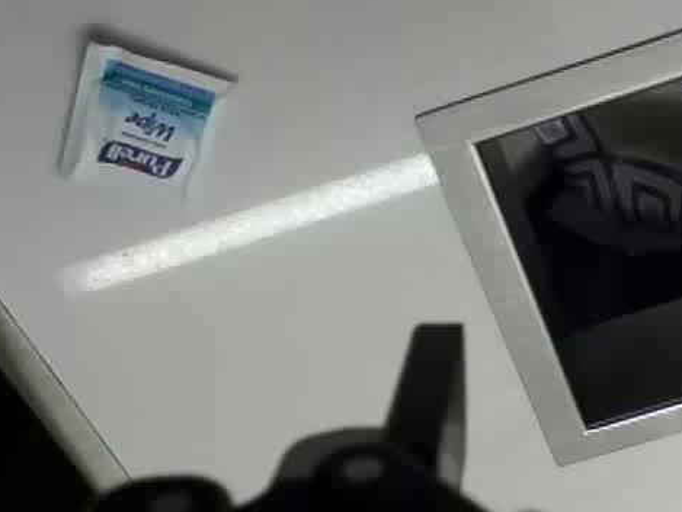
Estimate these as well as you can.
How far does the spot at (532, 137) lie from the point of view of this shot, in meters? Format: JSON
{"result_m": 0.591}
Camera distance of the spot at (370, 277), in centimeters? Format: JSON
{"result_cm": 43.0}
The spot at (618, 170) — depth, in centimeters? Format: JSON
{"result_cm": 61.4}
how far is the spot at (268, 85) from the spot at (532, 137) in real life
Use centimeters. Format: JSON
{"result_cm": 24.0}
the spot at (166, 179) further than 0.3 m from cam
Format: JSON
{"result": true}
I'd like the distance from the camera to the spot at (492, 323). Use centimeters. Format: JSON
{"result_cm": 43.9}
